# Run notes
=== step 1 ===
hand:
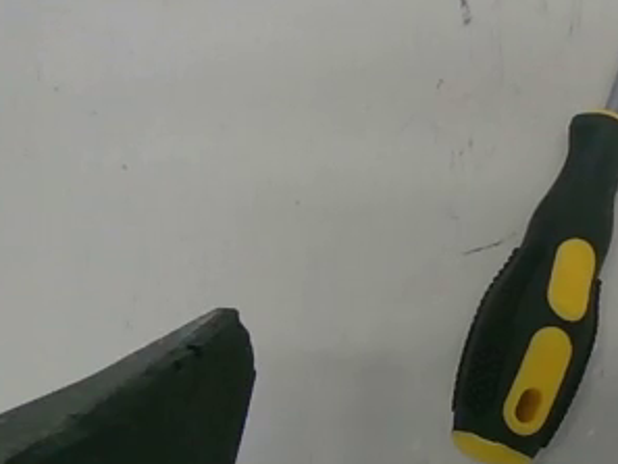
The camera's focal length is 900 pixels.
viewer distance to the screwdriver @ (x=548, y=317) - 179 mm
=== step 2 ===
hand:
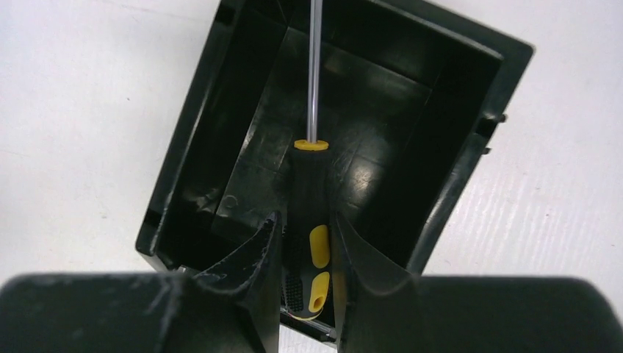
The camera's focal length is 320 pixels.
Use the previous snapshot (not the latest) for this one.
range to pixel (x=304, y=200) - 231 mm
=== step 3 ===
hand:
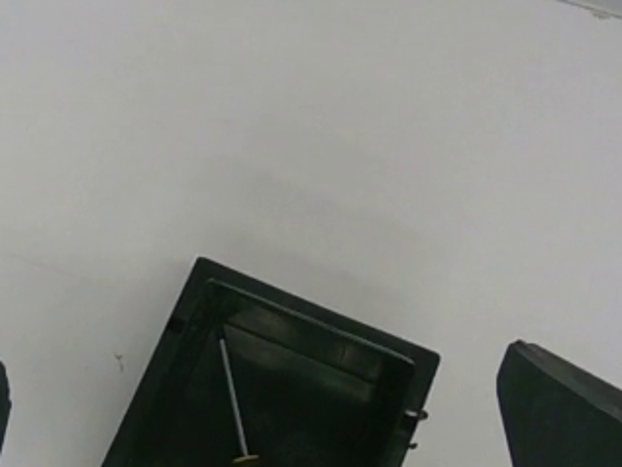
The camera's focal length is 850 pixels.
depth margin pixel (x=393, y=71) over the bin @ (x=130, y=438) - 153 mm
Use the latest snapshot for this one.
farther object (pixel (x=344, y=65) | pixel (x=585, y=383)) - pixel (x=344, y=65)
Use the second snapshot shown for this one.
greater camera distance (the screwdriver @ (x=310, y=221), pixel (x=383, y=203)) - pixel (x=383, y=203)
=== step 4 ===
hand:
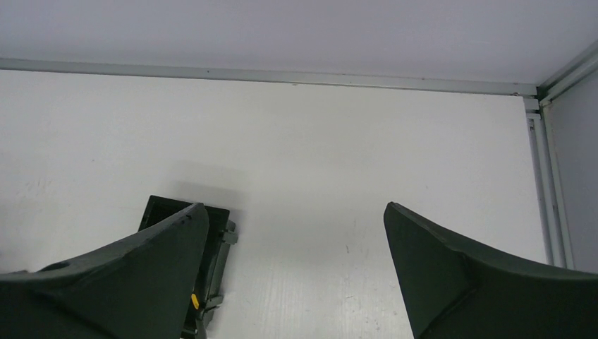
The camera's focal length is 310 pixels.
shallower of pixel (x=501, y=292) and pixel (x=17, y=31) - pixel (x=501, y=292)
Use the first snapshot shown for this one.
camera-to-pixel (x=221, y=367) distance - 141 mm
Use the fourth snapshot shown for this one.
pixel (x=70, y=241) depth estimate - 495 mm
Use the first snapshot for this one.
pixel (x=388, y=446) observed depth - 204 mm
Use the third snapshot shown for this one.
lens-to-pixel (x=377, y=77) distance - 512 mm
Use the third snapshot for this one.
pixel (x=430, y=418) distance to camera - 451 mm
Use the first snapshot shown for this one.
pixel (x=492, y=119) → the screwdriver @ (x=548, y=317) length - 64 mm
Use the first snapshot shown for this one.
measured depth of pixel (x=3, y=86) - 267 mm
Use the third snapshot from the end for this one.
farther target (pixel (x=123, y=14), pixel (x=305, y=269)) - pixel (x=123, y=14)
